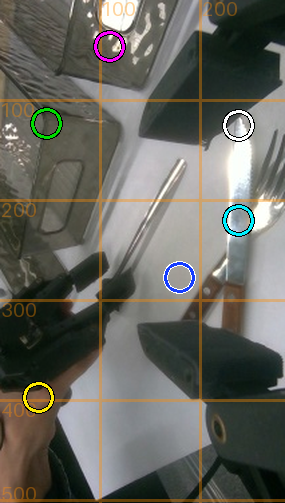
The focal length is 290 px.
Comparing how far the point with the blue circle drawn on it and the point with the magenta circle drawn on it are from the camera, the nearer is the point with the magenta circle drawn on it.
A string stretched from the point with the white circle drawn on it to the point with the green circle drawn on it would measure 135 millimeters.
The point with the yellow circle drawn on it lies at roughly 232 millimeters from the camera.
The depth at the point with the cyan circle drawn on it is 196 millimeters.
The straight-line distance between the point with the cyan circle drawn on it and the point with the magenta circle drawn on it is 144 millimeters.
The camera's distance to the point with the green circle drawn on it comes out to 213 millimeters.
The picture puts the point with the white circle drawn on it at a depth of 188 millimeters.
